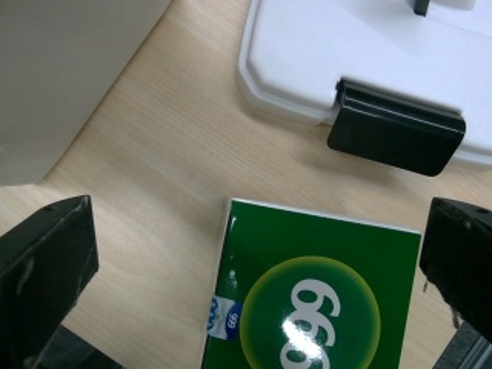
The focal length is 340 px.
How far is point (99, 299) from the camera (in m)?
0.20
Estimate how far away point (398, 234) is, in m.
0.13
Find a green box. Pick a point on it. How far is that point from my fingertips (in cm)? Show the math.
Where the fingertips would meet: pixel (253, 203), depth ~ 11.2 cm
Green box: pixel (312, 299), depth ~ 12.6 cm
Forward = object depth - fingertip depth = 12.6 - 11.2 = 1.4 cm
Right of the fingertips ~ 2.4 cm
Down from the fingertips ~ 3.7 cm
Distance = sqrt(forward**2 + right**2 + down**2) = sqrt(1.4**2 + 2.4**2 + 3.7**2) = 4.6 cm
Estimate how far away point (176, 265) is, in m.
0.20
